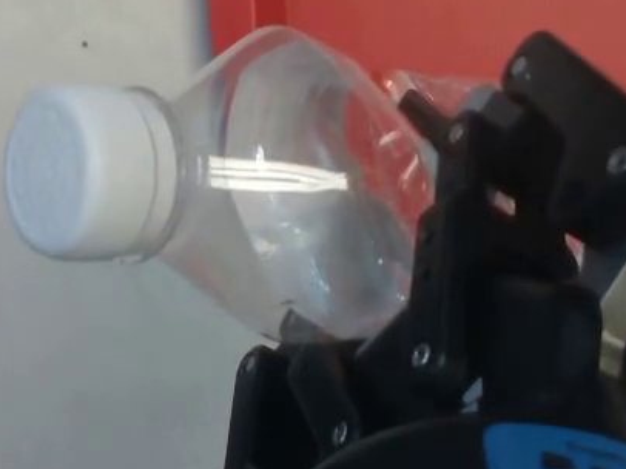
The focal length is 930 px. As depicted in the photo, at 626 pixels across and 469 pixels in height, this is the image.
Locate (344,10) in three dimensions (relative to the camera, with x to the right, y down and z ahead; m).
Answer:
(0.016, -0.113, 0.486)

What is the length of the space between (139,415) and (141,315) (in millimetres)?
58

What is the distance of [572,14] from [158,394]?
0.296 metres

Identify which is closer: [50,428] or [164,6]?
[164,6]

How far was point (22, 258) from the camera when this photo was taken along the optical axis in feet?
1.670

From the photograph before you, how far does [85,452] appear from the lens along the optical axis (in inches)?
20.68

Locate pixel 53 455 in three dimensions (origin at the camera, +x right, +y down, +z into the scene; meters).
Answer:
(-0.148, 0.126, 0.526)

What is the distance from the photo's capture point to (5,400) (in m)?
0.522

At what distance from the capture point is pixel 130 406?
0.521 meters

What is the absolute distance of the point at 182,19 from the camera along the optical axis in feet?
1.601

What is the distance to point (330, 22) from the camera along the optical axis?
0.487m

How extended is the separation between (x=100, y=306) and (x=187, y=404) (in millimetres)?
73

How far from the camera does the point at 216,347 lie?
1.691ft

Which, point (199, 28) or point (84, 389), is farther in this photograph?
point (84, 389)

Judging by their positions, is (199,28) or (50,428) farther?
(50,428)

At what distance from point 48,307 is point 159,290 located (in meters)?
0.063

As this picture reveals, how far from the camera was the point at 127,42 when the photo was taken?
0.490m

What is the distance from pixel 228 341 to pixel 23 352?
0.377 ft

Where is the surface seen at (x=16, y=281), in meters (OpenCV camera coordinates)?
(-0.163, 0.026, 0.511)

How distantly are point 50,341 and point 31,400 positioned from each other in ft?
0.120

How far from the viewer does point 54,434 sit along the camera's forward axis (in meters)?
0.524
